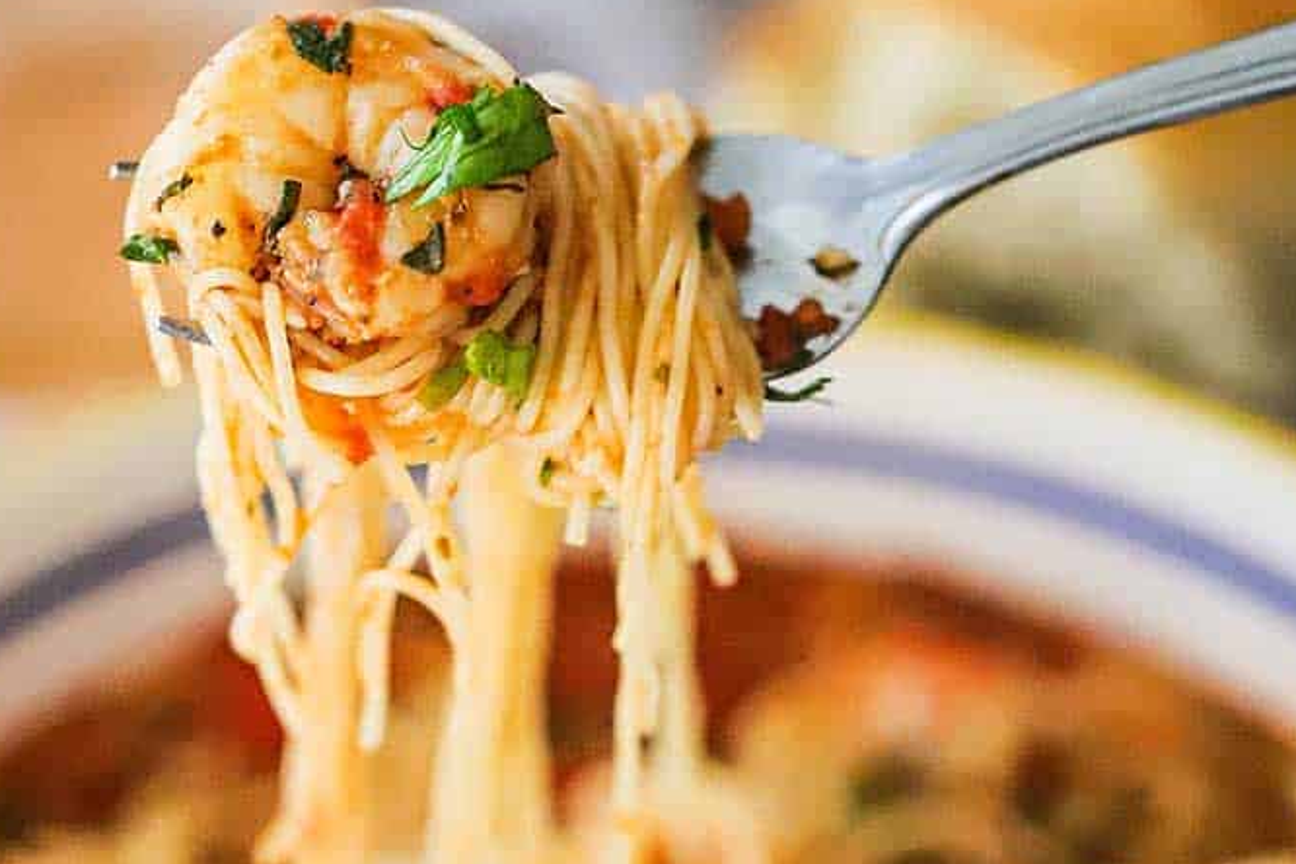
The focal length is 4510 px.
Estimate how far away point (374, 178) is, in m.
0.419
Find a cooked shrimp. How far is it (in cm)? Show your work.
Position in the image: (331, 176)
Edge pixels: (172, 123), (534, 240)
Size in pixels = √((534 − 172)² + (240 − 123)²) = 380 px
Actual size ≈ 3.5 cm
Distance from the camera = focal length × actual size / size in pixels = 4510 × 3.5 / 380 = 41.5 cm
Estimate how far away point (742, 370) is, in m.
0.442
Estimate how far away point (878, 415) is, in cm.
57.2
